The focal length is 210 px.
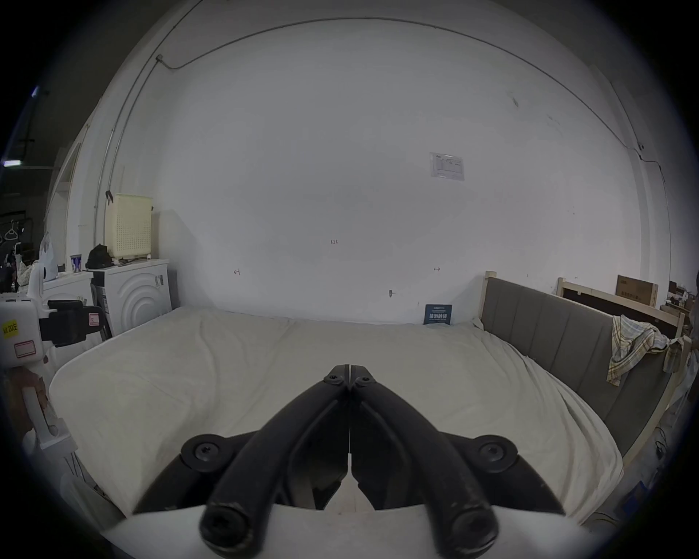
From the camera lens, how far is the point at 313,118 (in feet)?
3.42

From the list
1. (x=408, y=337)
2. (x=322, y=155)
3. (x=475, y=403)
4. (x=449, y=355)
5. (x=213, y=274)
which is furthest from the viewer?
(x=213, y=274)

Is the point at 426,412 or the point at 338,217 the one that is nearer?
the point at 426,412

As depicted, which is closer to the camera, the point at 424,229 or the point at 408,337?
the point at 408,337

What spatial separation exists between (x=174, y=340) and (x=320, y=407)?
1.04 meters

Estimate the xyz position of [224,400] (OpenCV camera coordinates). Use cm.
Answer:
(-35.6, 34.3, 45.6)

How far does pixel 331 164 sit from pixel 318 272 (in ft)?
2.12

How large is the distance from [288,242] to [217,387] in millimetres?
878

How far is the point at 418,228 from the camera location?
1.13 metres

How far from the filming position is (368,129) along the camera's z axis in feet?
3.42

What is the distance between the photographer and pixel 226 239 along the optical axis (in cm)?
119.7

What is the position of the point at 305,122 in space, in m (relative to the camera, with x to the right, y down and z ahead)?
(-0.280, -0.998, 1.049)

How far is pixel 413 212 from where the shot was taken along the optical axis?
1114mm

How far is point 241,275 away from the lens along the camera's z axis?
1.23 metres

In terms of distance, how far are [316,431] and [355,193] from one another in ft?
3.90

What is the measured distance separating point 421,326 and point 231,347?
3.179 feet

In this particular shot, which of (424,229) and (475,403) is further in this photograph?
(424,229)

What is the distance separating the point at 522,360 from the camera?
0.60 meters

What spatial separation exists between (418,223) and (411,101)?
85.1 cm

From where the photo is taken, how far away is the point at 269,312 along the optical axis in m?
1.25

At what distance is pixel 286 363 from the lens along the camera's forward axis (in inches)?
27.41

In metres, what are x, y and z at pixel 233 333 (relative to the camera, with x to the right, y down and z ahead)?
(-0.560, 0.261, 0.880)

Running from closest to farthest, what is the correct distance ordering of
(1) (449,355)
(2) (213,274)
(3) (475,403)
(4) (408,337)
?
(3) (475,403) < (1) (449,355) < (4) (408,337) < (2) (213,274)
